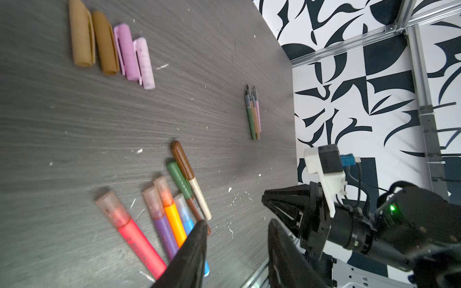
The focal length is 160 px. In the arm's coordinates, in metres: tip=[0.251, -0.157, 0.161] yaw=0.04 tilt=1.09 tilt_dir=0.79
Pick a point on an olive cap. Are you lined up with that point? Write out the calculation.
Olive cap: at (178, 178)
Where the gripper would land, going straight down: (122, 201)
Gap right in the picture ~ 0.063 m
Gap up in the picture ~ 0.022 m
Picture right, in the arm's axes = (cos(yaw), sin(yaw)) = (cos(0.04), sin(0.04)) = (0.999, 0.040)
Picture up, in the arm's axes = (-sin(yaw), cos(yaw)) = (-0.040, 0.999)
Move = gap right * picture right + gap up * picture up = 0.063 * (0.999, 0.040) + 0.022 * (-0.040, 0.999) = (0.062, 0.024) m
Goal = tip + move = (0.251, -0.157) + (0.062, 0.024) = (0.313, -0.133) m
Distance to move = sqrt(0.062**2 + 0.024**2) = 0.066 m
Lined up (within 0.02 m)? 0.066 >= 0.02, so no
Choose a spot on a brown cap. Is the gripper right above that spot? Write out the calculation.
Brown cap: at (183, 159)
Where the gripper would land, going straight down: (122, 201)
Gap right in the picture ~ 0.068 m
Gap up in the picture ~ 0.045 m
Picture right, in the arm's axes = (cos(yaw), sin(yaw)) = (cos(0.04), sin(0.04)) = (0.999, 0.040)
Picture up, in the arm's axes = (-sin(yaw), cos(yaw)) = (-0.040, 0.999)
Move = gap right * picture right + gap up * picture up = 0.068 * (0.999, 0.040) + 0.045 * (-0.040, 0.999) = (0.066, 0.048) m
Goal = tip + move = (0.251, -0.157) + (0.066, 0.048) = (0.317, -0.109) m
Distance to move = sqrt(0.066**2 + 0.048**2) = 0.082 m
Lined up (within 0.02 m)? 0.082 >= 0.02, so no
